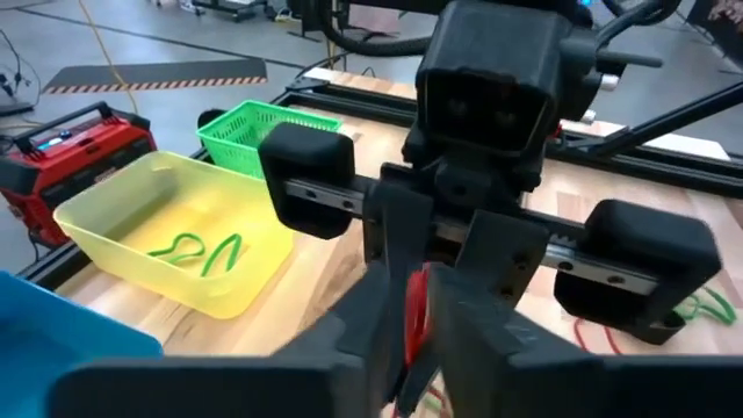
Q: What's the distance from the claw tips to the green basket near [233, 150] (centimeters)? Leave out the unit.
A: 39.6
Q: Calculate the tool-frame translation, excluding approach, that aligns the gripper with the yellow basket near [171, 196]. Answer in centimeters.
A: left 24.6, down 7.5
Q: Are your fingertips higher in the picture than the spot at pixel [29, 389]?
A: yes
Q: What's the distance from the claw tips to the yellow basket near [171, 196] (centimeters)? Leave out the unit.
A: 40.6
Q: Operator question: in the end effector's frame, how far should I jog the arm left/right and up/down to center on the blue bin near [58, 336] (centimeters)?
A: left 26.0, down 13.7
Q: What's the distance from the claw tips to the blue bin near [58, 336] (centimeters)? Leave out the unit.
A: 32.8
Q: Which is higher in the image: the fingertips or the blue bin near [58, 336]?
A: the fingertips
